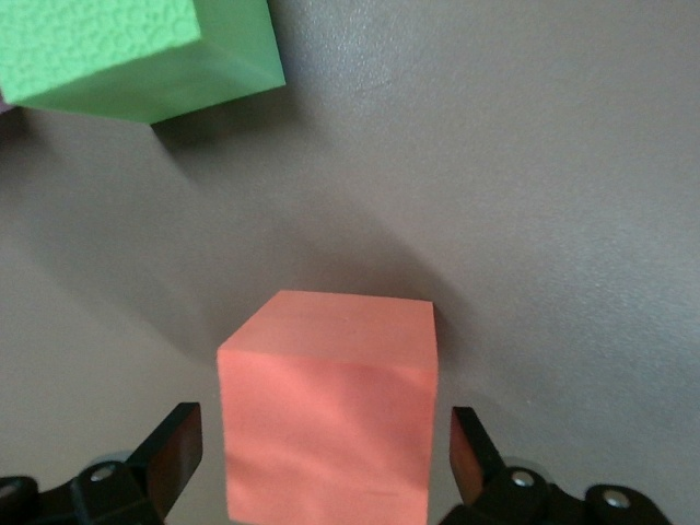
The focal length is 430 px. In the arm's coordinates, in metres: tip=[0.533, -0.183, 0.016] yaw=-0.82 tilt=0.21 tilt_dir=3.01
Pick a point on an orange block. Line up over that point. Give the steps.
Orange block: at (329, 420)
Where the gripper would land: (326, 427)
Offset right in the image: about 0.011 m
Offset up in the image: about 0.029 m
Image right, in the arm's axes = (cos(yaw), sin(yaw)) = (cos(-0.82), sin(-0.82)) = (0.682, -0.731)
Image up, in the arm's axes = (-sin(yaw), cos(yaw)) = (0.731, 0.682)
Move = offset right * image right + offset up * image up = 0.011 * (0.682, -0.731) + 0.029 * (0.731, 0.682) = (0.029, 0.012) m
Goal = tip + move = (0.533, -0.183) + (0.029, 0.012) = (0.562, -0.171) m
Length of the move = sqrt(0.029^2 + 0.012^2) = 0.031 m
Already lined up (within 0.02 m)? 0.031 >= 0.02, so no
